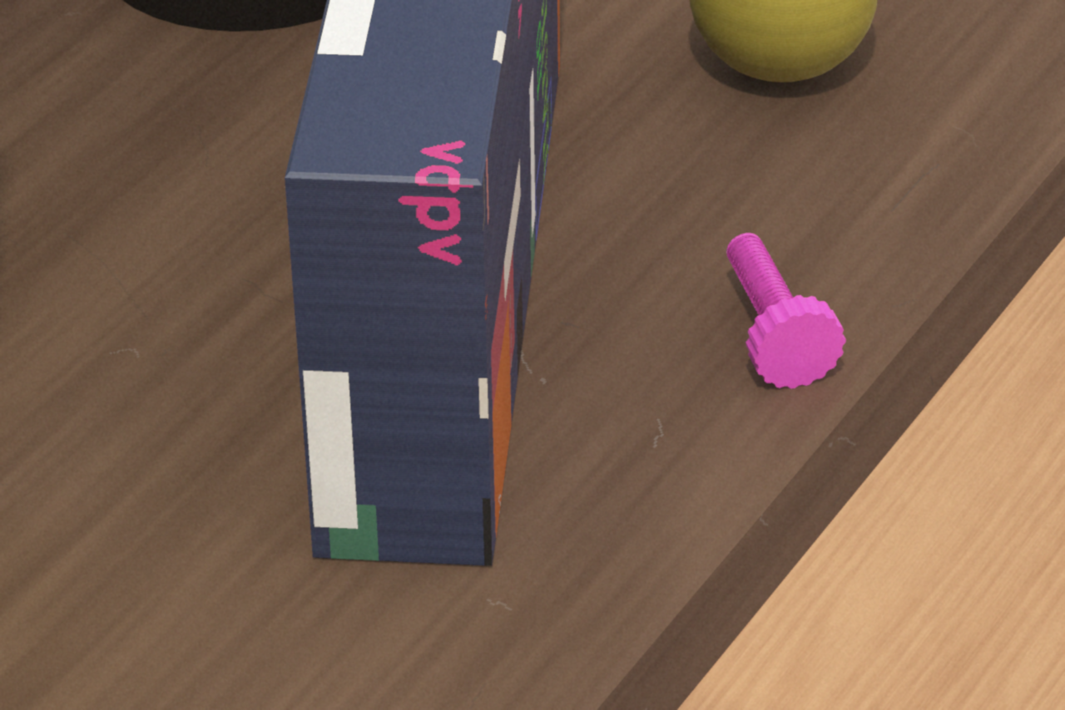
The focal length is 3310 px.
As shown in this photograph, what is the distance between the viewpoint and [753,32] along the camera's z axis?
729mm

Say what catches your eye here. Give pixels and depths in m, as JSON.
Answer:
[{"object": "box", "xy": [416, 266], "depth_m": 0.584}]

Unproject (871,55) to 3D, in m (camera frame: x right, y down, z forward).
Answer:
(0.078, -0.069, 0.762)

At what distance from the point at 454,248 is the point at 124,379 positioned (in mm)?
119

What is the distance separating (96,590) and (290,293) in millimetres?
96

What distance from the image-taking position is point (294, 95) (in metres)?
0.752

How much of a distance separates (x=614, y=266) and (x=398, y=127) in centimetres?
12.6

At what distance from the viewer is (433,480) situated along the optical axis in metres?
0.616

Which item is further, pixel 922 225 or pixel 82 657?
pixel 922 225

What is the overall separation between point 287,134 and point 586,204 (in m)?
0.072

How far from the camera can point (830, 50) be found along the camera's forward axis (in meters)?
0.734

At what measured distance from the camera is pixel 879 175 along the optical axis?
72.5 cm

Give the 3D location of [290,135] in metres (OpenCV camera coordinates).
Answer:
(-0.054, -0.049, 0.740)

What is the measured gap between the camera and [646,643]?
24.19 inches

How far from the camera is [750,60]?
0.736 meters

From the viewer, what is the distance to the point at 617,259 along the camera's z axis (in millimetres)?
703

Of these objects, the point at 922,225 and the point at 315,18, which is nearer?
the point at 922,225
